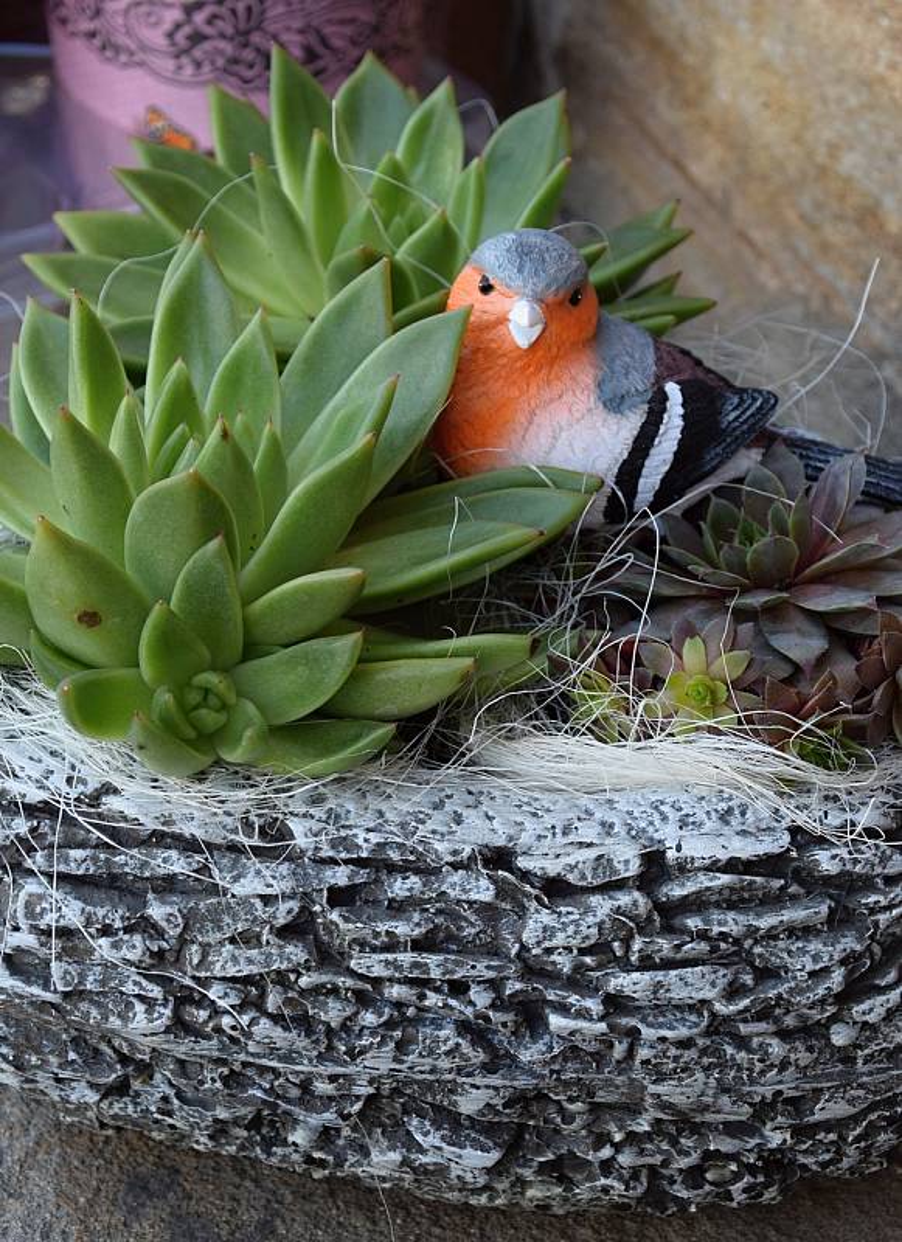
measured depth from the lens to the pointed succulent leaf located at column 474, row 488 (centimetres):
43.9
